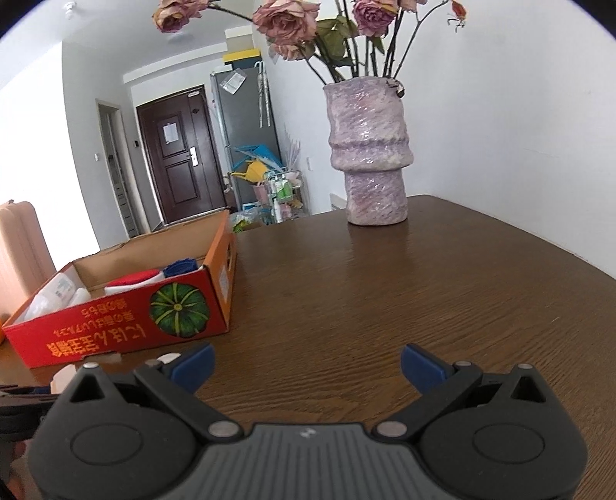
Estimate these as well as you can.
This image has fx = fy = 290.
| nearest to cam (the spot at (248, 95)|the spot at (391, 267)) | The spot at (391, 267) |
| the spot at (359, 153) depth | 0.392 meters |
| more distant of the spot at (278, 207) / the spot at (141, 311) | The spot at (278, 207) |
| the spot at (240, 99) observed depth | 2.411 meters |
